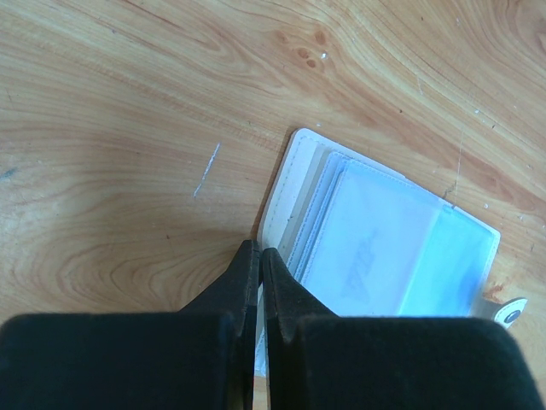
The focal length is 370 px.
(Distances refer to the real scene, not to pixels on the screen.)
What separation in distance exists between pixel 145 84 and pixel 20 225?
0.061 m

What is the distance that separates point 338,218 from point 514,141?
13.9cm

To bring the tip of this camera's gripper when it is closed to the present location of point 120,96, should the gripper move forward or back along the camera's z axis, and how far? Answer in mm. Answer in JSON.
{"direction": "back", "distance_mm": 28}

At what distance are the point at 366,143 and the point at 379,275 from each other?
0.065 metres

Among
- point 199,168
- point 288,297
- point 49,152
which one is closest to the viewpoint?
point 288,297

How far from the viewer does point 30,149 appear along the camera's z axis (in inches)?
4.39

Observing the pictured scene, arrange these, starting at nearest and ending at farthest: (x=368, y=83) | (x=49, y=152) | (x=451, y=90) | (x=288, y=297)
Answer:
(x=288, y=297)
(x=49, y=152)
(x=368, y=83)
(x=451, y=90)

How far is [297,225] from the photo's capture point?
158 millimetres

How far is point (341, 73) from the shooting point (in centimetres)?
16.1

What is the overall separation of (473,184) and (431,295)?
68 millimetres

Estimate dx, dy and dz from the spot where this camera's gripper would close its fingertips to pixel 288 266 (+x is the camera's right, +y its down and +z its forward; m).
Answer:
(0.010, 0.007, 0.010)

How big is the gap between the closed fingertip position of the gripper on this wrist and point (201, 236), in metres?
0.026

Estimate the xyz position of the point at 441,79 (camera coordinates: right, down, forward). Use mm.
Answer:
(86, -64, 189)

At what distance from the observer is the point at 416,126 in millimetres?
186

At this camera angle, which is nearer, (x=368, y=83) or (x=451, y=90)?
(x=368, y=83)

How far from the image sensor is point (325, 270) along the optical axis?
0.545 feet

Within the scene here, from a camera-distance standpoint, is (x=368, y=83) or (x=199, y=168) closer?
(x=199, y=168)

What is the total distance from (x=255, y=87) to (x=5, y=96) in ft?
0.270

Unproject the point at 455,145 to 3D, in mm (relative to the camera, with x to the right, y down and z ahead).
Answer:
(99, -32, 201)

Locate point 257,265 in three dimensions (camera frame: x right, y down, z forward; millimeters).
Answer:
(-5, 20, 122)

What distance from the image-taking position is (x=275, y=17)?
0.143m

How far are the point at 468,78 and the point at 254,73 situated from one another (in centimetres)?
12.7

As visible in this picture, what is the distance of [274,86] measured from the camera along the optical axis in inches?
5.78

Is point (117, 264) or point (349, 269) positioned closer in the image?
point (117, 264)

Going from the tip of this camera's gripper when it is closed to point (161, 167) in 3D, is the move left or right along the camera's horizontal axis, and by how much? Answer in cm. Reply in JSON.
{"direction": "left", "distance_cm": 3.6}

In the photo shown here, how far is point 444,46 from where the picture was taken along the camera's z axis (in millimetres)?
187

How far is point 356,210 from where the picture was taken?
0.557 feet
